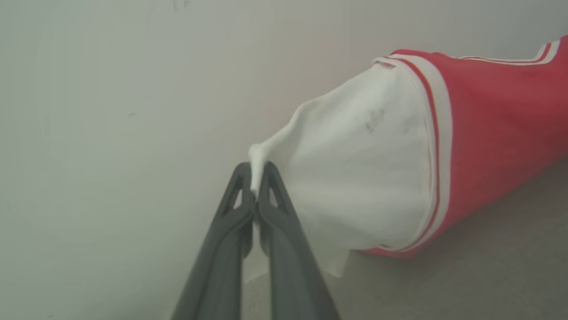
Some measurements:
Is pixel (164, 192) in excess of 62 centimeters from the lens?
No.

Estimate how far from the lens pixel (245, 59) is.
28.5 centimeters.

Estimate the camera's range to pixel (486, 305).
19.3 centimeters.

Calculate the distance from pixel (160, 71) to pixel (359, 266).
26.0 centimeters.

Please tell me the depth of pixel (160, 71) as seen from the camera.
26.8 centimeters.

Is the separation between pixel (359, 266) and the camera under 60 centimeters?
Yes.

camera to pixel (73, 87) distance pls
24.8 centimeters.

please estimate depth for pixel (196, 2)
25.5 centimeters.

